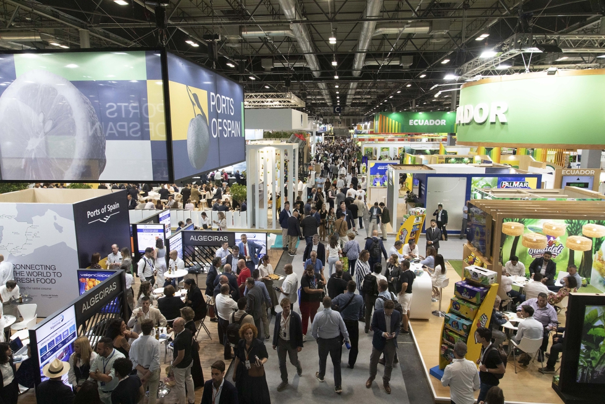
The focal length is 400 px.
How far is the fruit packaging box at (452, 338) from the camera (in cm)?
526.6
